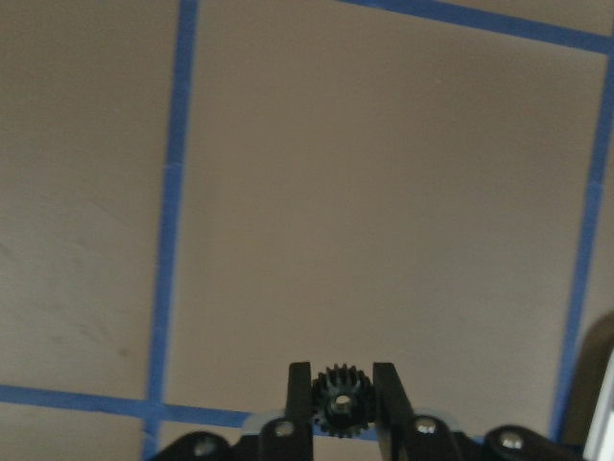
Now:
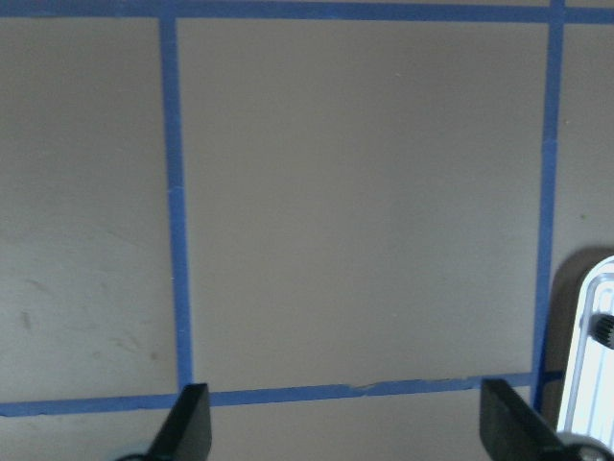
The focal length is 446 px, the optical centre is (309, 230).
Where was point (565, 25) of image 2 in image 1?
out of view
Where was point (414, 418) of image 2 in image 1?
out of view
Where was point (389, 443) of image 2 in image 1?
out of view
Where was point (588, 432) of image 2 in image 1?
out of view
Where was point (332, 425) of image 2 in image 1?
out of view
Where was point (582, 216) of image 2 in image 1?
out of view
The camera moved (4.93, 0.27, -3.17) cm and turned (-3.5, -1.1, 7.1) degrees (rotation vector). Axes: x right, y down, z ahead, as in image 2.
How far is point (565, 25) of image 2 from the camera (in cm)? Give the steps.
Same point in image 1: out of view, so can't triangulate
Depth ≈ 28.9 cm
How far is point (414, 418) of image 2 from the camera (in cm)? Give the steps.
Same point in image 1: out of view, so can't triangulate
Depth ≈ 32.3 cm
